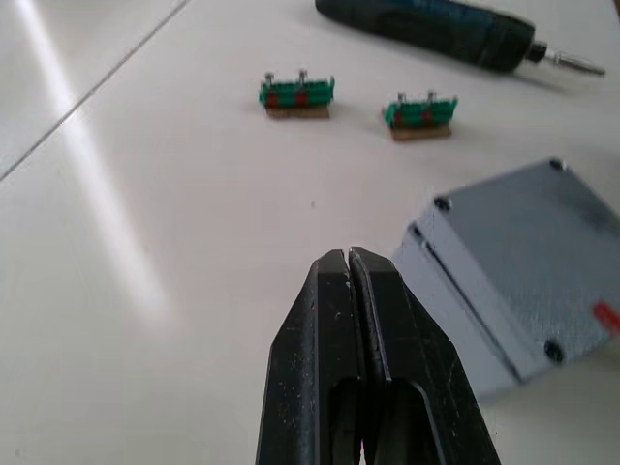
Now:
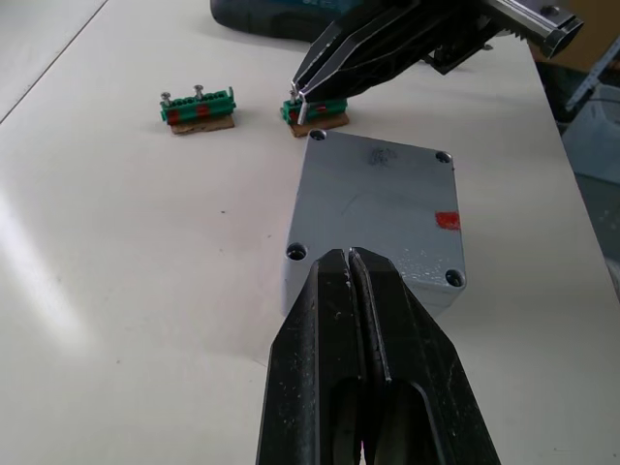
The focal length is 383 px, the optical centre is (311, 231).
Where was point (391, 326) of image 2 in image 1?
on the gripper
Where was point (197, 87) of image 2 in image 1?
[301, 72]
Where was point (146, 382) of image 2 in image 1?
[226, 370]
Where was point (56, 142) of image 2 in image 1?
[153, 110]
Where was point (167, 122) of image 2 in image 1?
[263, 104]
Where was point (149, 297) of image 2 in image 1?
[234, 282]
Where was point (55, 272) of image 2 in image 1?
[143, 240]
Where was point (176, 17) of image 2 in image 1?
[278, 1]
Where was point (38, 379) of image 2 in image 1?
[118, 347]
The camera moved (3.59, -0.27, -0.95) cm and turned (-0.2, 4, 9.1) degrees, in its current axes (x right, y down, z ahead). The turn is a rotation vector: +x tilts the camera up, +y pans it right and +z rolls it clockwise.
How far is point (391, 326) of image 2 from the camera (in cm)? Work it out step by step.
Same point in image 1: it moves with the camera, so can't triangulate
Depth by eye ≈ 6.5 cm
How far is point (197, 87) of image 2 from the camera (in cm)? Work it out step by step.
Same point in image 1: (301, 72)
Lens distortion: small
With the camera's turn undone = (301, 72) rotated by (0.2, -4, -9.1) degrees = (249, 75)
Disparity in x = 249 - 197 = 52 px
Pixels from centre = 249 - 311 = -62 px
Depth = (focal length × move right - pixels from centre × move ahead) / disparity = (383 × 3.59 - (-62) × (-0.95)) / 52 = (1374.97 - 58.9) / 52 = 1316.07 / 52 = 25.3 cm
